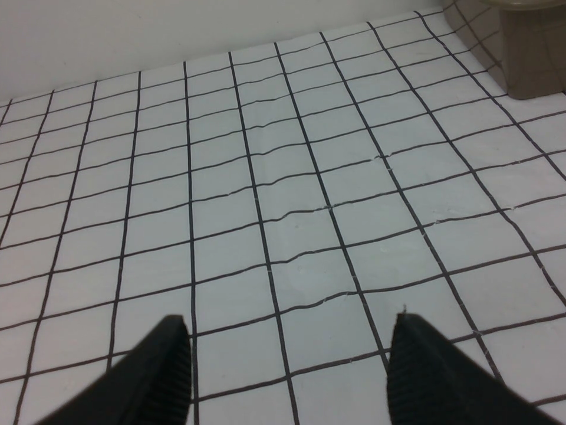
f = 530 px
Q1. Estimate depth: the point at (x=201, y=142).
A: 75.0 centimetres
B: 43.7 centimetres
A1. B: 43.7 centimetres

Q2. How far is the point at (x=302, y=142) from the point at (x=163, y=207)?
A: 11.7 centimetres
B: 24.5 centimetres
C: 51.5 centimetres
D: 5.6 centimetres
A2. A: 11.7 centimetres

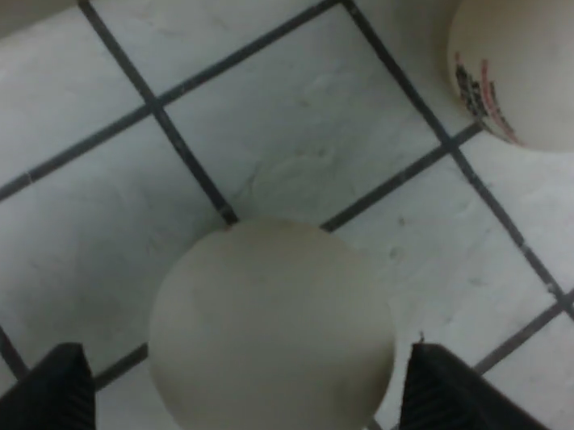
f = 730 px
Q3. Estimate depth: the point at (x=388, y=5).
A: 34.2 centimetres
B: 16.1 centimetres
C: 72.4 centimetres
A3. B: 16.1 centimetres

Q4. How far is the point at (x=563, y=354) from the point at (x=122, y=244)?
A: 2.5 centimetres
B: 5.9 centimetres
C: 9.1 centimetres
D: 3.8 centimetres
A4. C: 9.1 centimetres

